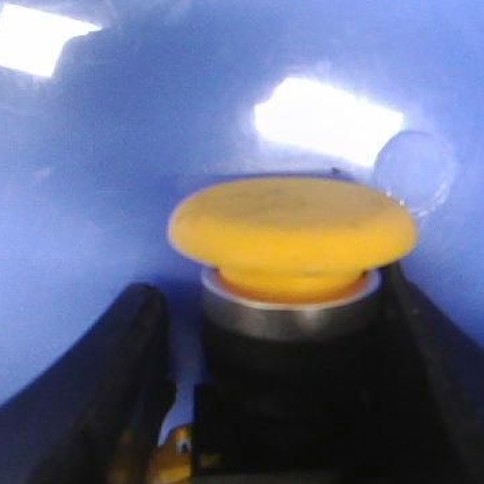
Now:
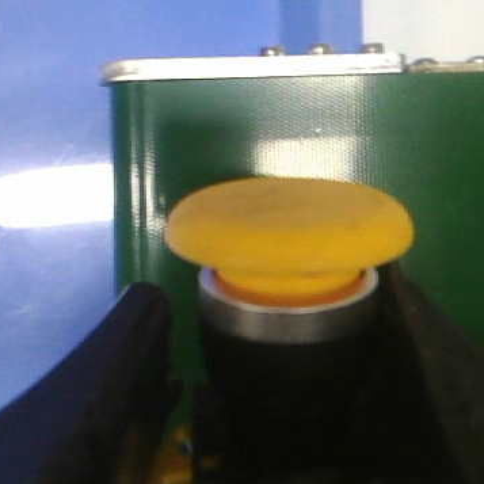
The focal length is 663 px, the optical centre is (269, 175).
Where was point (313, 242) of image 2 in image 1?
moved
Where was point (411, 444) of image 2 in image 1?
on the gripper
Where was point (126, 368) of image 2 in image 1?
on the gripper
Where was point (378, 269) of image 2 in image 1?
on the gripper
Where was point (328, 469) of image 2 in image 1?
moved
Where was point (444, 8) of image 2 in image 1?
out of view
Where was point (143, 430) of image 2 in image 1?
on the gripper
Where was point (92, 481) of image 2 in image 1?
on the gripper
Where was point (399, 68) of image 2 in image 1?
out of view
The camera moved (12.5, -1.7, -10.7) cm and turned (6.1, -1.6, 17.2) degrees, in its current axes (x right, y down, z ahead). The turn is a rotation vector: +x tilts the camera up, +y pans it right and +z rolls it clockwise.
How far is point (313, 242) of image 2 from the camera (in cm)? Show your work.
In image 1: it moved, so can't triangulate
Depth ≈ 10.4 cm
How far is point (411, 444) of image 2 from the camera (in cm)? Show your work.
In image 1: it moves with the camera, so can't triangulate
Depth ≈ 9.3 cm
